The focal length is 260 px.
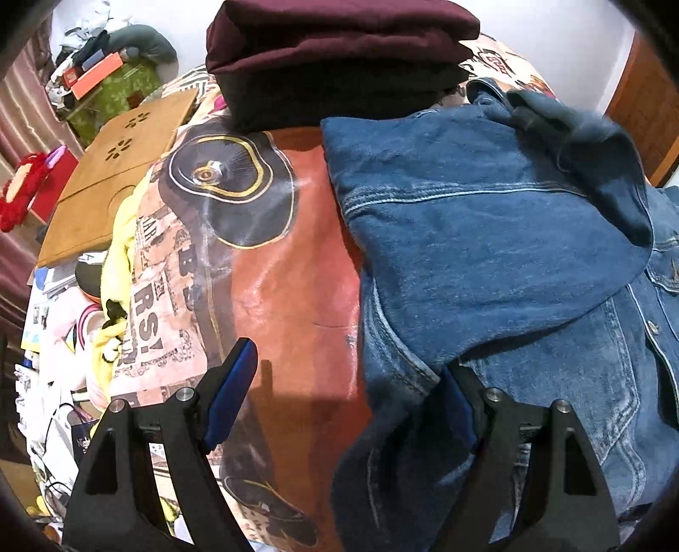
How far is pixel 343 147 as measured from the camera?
16.7cm

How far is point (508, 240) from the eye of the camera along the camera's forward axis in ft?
0.400

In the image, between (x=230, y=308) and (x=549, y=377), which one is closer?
(x=549, y=377)

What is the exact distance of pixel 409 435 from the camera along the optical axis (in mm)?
94

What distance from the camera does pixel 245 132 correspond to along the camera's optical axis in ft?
0.633

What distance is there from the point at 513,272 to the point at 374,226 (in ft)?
0.261

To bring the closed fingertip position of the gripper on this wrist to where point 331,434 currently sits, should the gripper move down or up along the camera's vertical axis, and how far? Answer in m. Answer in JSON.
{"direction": "down", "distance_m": 0.060}

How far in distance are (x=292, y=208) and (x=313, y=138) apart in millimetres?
77

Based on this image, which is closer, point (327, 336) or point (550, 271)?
point (550, 271)

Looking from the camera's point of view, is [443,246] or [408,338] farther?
[443,246]

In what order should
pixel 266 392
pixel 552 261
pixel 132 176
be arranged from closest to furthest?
pixel 552 261, pixel 266 392, pixel 132 176

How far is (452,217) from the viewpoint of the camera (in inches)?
5.40

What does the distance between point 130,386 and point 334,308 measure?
0.584 ft

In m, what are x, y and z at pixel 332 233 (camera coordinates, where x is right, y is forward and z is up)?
(-0.005, 0.177, 0.028)

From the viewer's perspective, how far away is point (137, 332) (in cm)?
15.8

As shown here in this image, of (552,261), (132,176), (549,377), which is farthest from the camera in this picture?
(132,176)

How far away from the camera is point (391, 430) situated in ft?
0.302

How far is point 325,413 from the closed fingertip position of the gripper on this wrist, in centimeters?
4.8

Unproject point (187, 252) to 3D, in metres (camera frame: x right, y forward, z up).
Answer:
(-0.106, 0.158, 0.016)

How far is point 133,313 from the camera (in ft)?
0.540

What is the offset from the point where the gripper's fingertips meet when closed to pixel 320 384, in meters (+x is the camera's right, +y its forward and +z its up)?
(-0.012, 0.013, -0.030)

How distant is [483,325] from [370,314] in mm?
52

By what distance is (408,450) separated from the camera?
92 mm

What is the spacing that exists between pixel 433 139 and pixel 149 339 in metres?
0.265

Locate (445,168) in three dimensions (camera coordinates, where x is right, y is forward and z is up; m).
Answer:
(0.072, 0.159, 0.073)

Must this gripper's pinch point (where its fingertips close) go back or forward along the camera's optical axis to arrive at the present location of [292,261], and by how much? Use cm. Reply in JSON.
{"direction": "forward", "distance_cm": 3.6}

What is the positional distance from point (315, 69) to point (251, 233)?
0.441ft
